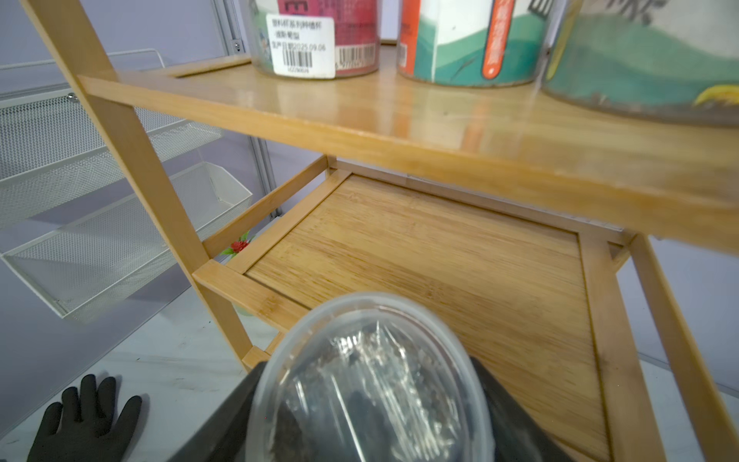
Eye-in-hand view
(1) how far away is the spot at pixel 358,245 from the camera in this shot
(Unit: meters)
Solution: around 0.25 meters
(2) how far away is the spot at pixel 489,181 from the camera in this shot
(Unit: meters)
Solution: around 0.06 meters
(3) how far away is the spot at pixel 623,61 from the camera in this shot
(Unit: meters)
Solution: around 0.09 meters
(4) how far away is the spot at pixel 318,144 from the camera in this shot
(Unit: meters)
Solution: around 0.08 meters
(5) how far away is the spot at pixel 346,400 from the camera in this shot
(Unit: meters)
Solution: around 0.08 meters
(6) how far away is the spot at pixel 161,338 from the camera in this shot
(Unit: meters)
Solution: around 0.52 meters
